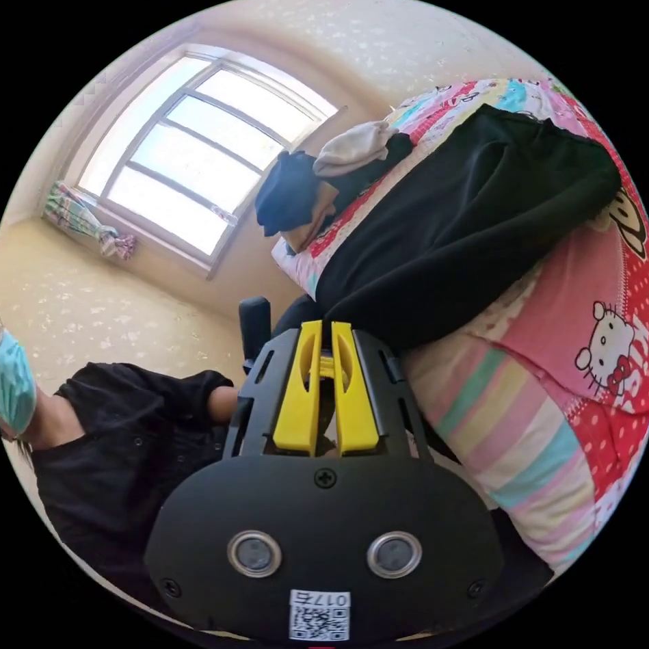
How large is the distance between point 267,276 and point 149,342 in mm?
950

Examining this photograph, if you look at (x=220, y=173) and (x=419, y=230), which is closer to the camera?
(x=419, y=230)

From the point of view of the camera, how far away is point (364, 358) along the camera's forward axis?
0.091 m

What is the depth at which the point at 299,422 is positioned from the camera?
0.064 m

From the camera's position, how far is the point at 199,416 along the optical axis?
0.325 m

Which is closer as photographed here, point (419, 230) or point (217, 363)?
point (419, 230)

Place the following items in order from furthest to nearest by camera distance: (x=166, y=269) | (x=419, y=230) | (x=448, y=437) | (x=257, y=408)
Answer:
1. (x=166, y=269)
2. (x=419, y=230)
3. (x=448, y=437)
4. (x=257, y=408)

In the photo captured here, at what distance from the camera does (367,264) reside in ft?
0.978

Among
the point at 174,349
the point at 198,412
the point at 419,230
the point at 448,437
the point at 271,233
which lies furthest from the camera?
the point at 174,349

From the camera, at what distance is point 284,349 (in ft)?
0.311

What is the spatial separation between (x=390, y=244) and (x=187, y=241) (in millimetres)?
1503

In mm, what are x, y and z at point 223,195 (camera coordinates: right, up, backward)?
(-744, 963, -1130)

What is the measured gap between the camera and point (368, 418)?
6.5cm

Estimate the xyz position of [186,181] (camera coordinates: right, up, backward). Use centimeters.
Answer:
(-100.9, 106.0, -95.3)

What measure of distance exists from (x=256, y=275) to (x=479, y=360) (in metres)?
1.462

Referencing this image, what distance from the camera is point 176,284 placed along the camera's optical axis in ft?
3.774

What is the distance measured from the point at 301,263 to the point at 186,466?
55.3cm

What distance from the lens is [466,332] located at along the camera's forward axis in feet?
0.482

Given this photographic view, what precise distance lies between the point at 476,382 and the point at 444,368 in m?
0.033

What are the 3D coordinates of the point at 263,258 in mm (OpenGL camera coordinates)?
(-451, 495, -1341)

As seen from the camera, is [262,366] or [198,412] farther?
[198,412]

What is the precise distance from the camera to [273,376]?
8.0 cm

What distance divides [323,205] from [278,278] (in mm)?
1052
